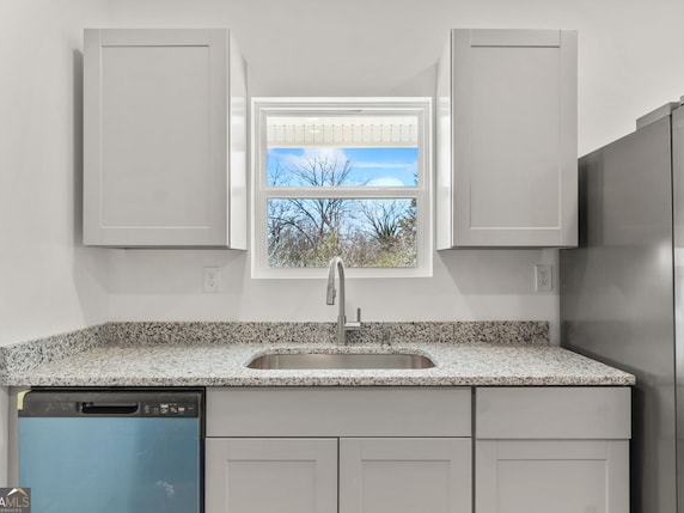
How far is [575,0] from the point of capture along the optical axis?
229 cm

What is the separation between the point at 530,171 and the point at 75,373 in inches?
69.4

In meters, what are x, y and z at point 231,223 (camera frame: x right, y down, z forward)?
(-0.43, -0.13, 1.95)

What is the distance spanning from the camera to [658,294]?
4.92 feet

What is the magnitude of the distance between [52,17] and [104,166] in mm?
560

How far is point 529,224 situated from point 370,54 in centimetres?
105

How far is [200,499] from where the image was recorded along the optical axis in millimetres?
1560

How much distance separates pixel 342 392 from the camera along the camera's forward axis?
160 centimetres

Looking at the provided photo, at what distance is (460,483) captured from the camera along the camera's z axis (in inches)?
62.6

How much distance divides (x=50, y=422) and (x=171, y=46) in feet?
4.57

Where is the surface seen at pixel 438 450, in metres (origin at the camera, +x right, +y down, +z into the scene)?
(0.31, 0.62, 1.59)

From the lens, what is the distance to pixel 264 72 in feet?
7.42

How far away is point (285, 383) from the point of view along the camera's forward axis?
5.16ft

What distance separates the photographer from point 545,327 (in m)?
2.23

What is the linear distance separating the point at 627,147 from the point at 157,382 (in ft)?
5.61

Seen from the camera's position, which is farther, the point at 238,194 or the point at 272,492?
the point at 238,194

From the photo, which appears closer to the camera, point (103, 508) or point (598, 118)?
point (103, 508)

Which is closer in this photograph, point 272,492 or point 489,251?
point 272,492

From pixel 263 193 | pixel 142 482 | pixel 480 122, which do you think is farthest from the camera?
pixel 263 193

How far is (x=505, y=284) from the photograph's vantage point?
88.9 inches

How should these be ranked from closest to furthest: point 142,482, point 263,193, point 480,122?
point 142,482
point 480,122
point 263,193

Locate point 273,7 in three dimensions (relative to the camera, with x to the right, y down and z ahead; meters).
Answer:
(-0.31, -1.13, 2.27)

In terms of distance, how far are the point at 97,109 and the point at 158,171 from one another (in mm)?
329
